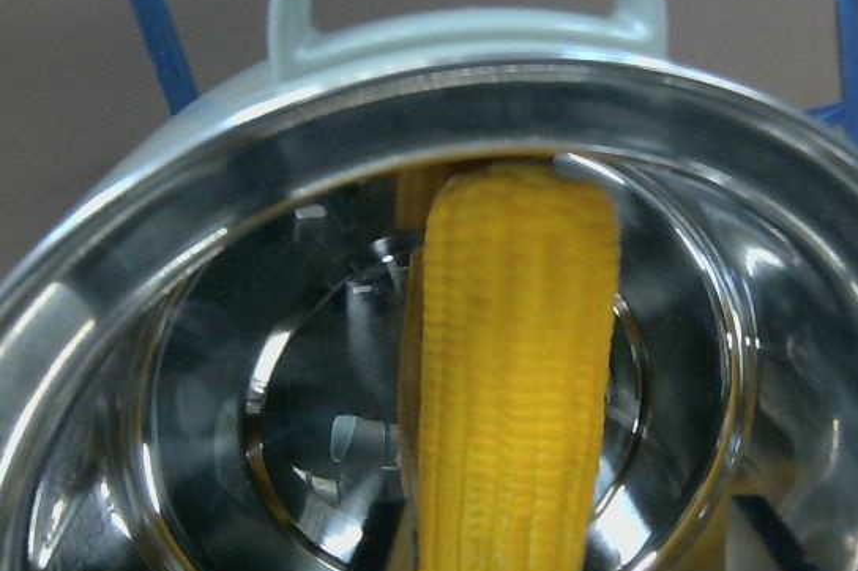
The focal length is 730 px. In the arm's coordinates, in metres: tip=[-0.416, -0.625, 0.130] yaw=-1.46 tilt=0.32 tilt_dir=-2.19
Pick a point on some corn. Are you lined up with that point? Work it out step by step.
Corn: at (521, 243)
Spot straight below the gripper: (544, 488)
Error right in the image ≈ -0.004 m
Error up in the image ≈ 0.061 m
Image right, in the arm's axes = (cos(yaw), sin(yaw)) = (cos(-1.46), sin(-1.46)) = (0.111, -0.994)
Image up, in the arm's axes = (-sin(yaw), cos(yaw)) = (0.994, 0.111)
Move = error right · image right + error up · image up = -0.004 · (0.111, -0.994) + 0.061 · (0.994, 0.111) = (0.060, 0.011) m
New position = tip + move = (-0.416, -0.625) + (0.060, 0.011) = (-0.356, -0.614) m
Distance to move = √(0.060² + 0.011²) = 0.061 m
Lined up (within 0.02 m)? 0.061 ≥ 0.02, so no
